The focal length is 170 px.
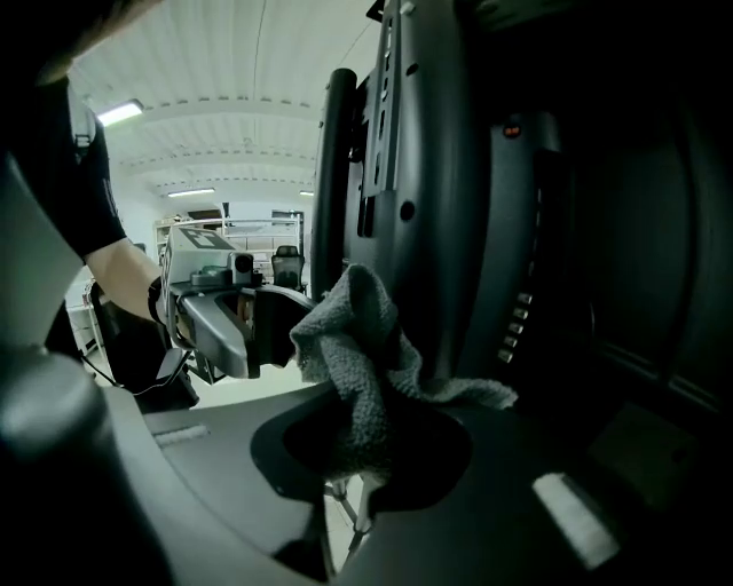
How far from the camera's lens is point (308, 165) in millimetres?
3004

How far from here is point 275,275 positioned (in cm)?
249.4

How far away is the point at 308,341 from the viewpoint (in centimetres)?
10.5

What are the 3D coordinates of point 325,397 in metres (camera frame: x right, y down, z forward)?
(-0.021, 0.052, 0.077)

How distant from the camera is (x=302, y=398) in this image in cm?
7.1

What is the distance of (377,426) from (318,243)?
242mm

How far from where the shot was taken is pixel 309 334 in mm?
103

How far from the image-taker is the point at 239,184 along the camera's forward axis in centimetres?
354.8

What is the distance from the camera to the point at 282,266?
2.508 m

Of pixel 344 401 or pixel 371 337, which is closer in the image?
pixel 344 401

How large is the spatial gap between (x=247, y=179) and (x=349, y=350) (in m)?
5.588

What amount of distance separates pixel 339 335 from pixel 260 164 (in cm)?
404.4

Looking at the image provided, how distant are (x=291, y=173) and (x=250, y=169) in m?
0.987

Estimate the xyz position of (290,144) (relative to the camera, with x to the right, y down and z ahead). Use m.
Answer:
(-1.332, -2.573, 2.309)

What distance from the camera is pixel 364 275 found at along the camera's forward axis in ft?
0.354

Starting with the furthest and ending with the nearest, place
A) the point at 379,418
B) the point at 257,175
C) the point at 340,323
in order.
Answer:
1. the point at 257,175
2. the point at 340,323
3. the point at 379,418

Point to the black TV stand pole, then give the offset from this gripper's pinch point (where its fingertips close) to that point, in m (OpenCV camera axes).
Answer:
[333,173], offset (-0.042, -0.230, 0.118)

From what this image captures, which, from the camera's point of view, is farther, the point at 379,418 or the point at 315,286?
the point at 315,286
